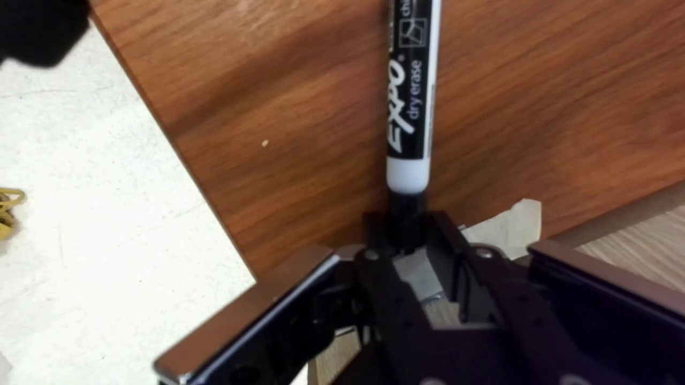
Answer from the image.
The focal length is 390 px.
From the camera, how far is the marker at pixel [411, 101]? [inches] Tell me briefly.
Looks like 5.5in.
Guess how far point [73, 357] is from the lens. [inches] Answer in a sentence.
The depth is 41.0in.
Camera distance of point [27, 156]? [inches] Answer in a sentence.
Its depth is about 34.6in.
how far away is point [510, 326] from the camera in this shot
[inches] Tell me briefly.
Maybe 3.4in.
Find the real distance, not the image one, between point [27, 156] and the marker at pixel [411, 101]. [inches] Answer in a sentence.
That's roughly 40.9in.
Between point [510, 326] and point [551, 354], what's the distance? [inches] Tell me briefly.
Roughly 0.4in.
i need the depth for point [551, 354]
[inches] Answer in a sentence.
It's roughly 3.0in from the lens.
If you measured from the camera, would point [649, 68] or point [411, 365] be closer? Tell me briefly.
Point [411, 365], by the look of it.
